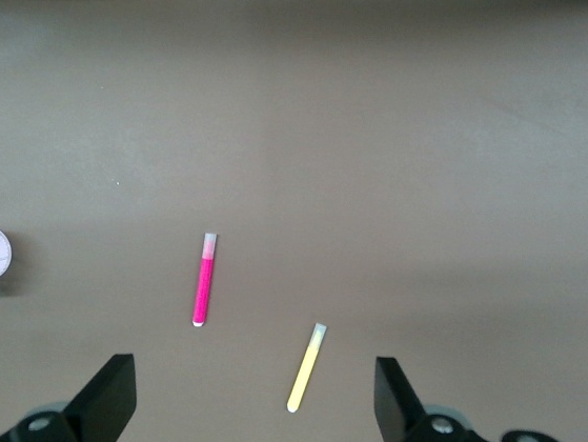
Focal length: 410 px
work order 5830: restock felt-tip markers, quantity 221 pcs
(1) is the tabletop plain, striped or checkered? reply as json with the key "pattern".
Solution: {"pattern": "plain"}
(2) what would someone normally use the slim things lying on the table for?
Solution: drawing or coloring
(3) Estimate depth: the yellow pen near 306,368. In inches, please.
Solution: 22.9 inches
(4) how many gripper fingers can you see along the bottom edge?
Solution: two of them
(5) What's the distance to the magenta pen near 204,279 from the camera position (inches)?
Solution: 22.5 inches
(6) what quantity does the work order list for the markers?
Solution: 221 pcs
